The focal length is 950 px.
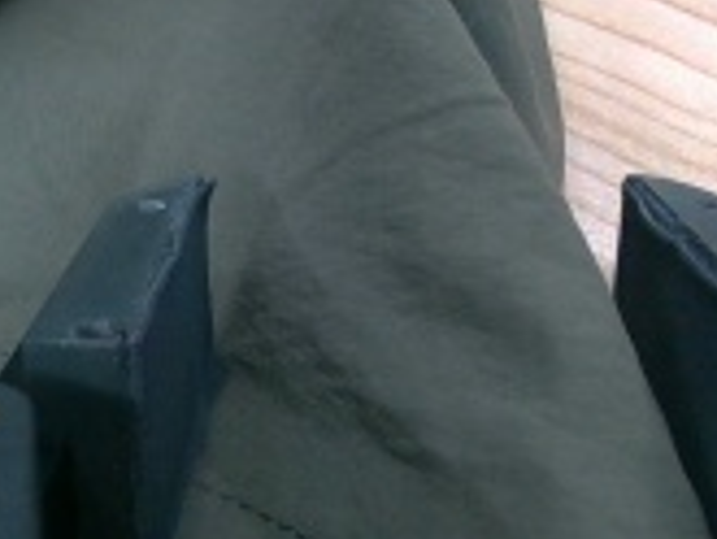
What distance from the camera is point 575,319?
0.09 m

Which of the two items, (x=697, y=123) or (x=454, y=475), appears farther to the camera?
(x=697, y=123)

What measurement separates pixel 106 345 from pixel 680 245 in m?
0.05

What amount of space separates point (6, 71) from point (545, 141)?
0.254 feet

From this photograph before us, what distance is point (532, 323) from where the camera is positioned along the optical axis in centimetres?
8.9

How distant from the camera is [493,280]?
9.2 centimetres

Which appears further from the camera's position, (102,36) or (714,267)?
(102,36)

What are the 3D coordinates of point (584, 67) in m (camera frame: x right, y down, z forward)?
(0.031, -0.028, 0.128)

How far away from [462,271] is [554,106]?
1.58 inches

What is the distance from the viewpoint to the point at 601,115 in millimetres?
126

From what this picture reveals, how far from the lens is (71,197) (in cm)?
11.7

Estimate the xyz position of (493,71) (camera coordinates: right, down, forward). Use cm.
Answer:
(1.6, -2.3, 11.0)

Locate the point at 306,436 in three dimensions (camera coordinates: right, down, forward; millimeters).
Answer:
(-5, 17, 96)

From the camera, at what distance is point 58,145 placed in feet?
0.40

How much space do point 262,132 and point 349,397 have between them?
36 mm

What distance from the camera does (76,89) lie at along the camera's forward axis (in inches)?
5.04

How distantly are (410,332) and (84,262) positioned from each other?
0.03m

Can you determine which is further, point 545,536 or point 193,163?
point 193,163

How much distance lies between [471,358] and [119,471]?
0.117 ft

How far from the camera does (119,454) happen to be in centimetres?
7.0

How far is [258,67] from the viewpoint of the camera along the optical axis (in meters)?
0.12
